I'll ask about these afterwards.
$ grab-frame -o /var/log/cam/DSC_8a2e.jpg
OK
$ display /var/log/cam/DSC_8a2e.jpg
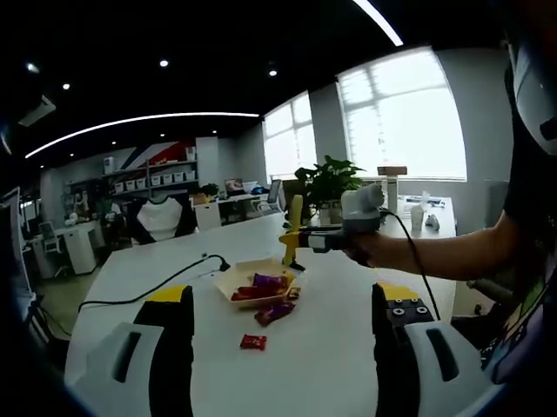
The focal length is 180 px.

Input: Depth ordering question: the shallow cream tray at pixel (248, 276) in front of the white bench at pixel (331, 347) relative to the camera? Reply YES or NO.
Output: NO
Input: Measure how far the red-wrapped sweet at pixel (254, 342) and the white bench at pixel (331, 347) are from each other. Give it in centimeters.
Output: roughly 12 cm
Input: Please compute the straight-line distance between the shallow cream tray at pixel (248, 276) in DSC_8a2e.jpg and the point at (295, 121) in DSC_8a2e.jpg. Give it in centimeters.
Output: roughly 335 cm
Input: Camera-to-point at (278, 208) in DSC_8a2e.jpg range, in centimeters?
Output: roughly 273 cm
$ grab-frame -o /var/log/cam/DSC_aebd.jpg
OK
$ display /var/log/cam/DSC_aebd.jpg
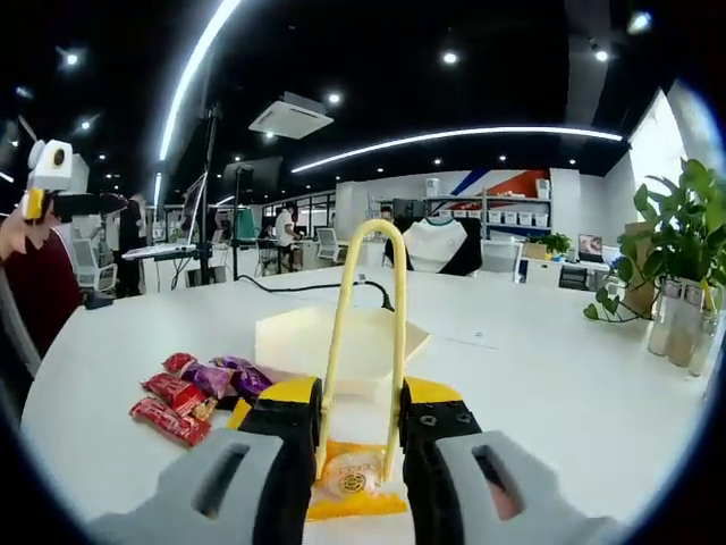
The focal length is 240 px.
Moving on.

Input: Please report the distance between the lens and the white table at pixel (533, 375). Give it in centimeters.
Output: roughly 20 cm
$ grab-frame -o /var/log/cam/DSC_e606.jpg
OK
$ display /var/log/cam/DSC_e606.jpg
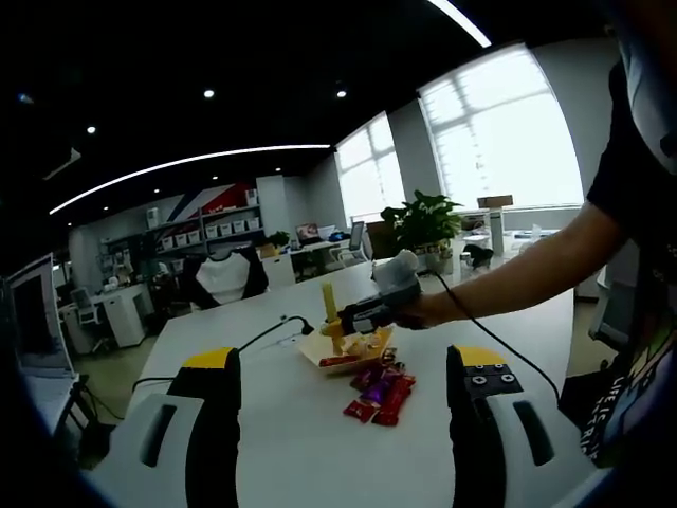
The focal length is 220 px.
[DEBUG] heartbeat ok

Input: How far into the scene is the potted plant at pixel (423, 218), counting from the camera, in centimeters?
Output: roughly 90 cm
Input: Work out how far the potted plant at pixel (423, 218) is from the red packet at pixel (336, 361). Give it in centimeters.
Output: roughly 71 cm
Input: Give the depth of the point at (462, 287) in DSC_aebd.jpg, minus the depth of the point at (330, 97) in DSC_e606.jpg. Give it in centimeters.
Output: -200 cm
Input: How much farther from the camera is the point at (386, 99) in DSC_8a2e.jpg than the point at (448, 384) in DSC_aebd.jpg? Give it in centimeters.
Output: 159 cm
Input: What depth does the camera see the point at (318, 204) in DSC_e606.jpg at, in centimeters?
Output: roughly 509 cm
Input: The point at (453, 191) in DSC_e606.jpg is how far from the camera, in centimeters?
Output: roughly 233 cm
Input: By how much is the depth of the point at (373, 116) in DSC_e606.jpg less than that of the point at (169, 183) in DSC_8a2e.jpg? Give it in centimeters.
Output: 100 cm
